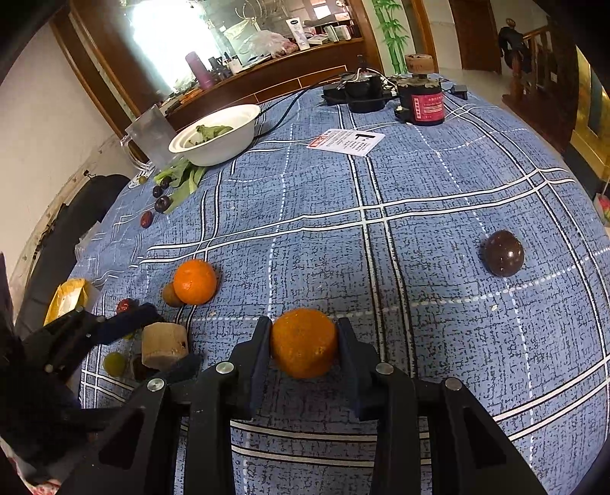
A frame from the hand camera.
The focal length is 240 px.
Estimate depth: the printed card located at x=345, y=142. -> approximately 0.24 m
How much distance separates the camera from the white bowl located at x=217, y=137? -> approximately 0.26 m
For this image, determine the depth of the spot at x=299, y=145. -> approximately 0.27 m
How far back from the lens is the blue plaid cloth located at x=439, y=213? -> approximately 0.15 m
So how far is the spot at x=415, y=396 from the white bowl located at x=217, y=137? -> approximately 0.32 m
Less than 0.05 m from the camera: is that where the spot at x=420, y=384 is? -> no
How distant is the blue plaid cloth located at x=439, y=213 from the black-and-red canister located at x=421, y=101? -> approximately 0.16 m
